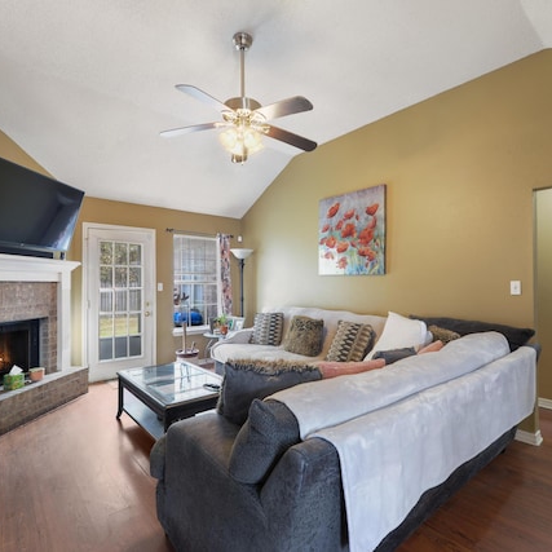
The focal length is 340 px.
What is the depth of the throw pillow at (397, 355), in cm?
197.5
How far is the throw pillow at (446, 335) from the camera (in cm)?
260.9
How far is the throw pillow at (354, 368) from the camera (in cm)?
163.0
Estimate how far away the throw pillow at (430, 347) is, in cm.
216.8
